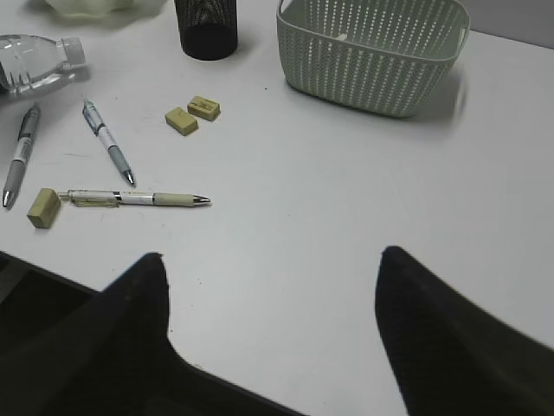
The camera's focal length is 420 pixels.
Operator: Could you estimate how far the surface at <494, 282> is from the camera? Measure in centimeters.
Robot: Approximately 38.0 centimeters
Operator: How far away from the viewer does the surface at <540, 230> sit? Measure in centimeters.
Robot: Approximately 41.8 centimeters
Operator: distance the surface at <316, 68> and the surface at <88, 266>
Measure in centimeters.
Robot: Approximately 31.5 centimeters
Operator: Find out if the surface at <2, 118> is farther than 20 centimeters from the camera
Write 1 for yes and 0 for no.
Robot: 1
